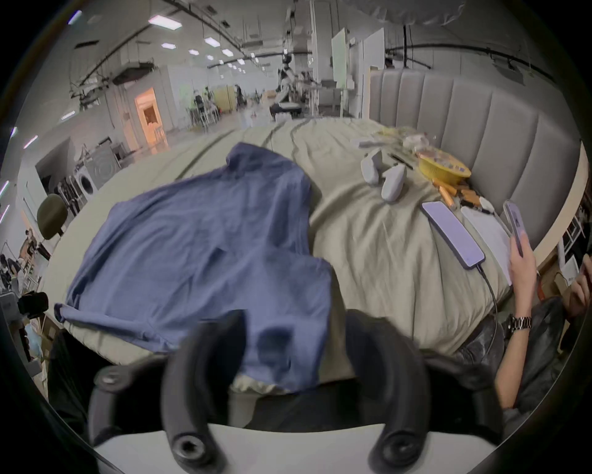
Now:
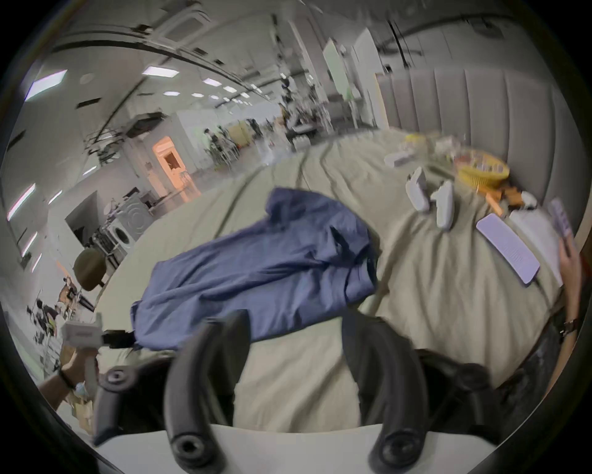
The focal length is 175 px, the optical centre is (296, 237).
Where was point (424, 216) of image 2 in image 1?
[371, 187]
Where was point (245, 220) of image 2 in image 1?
[206, 168]
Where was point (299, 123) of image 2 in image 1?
[286, 100]
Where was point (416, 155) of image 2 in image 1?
[383, 144]
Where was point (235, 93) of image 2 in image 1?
[232, 57]
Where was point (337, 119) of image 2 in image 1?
[325, 105]
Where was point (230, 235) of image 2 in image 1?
[189, 178]
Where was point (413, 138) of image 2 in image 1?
[386, 130]
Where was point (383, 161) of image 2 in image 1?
[349, 141]
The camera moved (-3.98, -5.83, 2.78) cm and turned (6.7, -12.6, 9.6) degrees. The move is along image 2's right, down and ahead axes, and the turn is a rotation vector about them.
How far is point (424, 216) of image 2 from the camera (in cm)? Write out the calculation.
In image 1: (371, 187)
Lens distortion: too large to triangulate
Depth ≈ 28.6 cm
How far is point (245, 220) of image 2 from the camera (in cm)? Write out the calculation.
In image 1: (206, 168)
Lens distortion: too large to triangulate
Depth ≈ 50.4 cm
